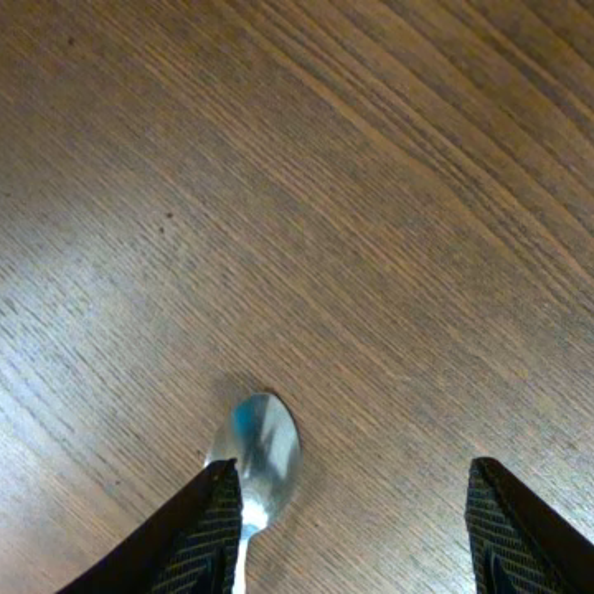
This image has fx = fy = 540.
Fingertips to the shiny steel spoon near x=254, y=439, what's the distance (meters)?
0.072
